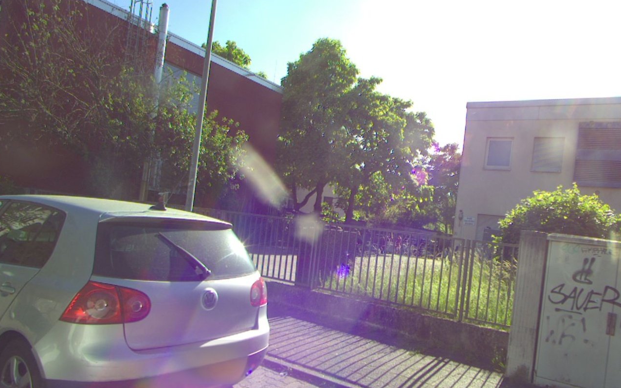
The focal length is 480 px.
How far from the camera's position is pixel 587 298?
457 centimetres

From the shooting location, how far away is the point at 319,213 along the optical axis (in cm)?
3291

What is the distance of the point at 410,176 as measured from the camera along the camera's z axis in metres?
34.5

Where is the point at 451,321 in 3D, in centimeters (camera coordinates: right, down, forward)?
(186, 161, 604)

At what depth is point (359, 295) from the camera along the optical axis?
23.1 feet

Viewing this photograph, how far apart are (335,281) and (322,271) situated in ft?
1.82

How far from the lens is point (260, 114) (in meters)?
27.8

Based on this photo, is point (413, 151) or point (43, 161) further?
point (413, 151)

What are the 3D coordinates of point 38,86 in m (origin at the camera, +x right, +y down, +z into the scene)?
(-8.95, -3.39, 17.49)

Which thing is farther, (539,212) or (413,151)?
(413,151)

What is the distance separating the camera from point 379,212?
119ft

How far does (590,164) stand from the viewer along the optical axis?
19632mm

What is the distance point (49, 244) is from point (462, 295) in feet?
17.3

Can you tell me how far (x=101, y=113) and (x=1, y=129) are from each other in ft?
12.7

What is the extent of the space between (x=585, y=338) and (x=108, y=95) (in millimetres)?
19013

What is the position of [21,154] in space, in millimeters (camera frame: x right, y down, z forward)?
(-10206, -1289, 18632)

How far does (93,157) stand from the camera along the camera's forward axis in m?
17.2

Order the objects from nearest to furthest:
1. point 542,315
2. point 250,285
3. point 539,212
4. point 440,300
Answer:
point 250,285 < point 542,315 < point 440,300 < point 539,212

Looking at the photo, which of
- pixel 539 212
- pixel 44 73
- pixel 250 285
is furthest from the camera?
pixel 44 73

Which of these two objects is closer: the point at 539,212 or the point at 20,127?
the point at 539,212

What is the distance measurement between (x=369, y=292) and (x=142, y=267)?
4618 mm

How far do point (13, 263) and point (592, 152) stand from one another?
21616 millimetres

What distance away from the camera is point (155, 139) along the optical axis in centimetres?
1972
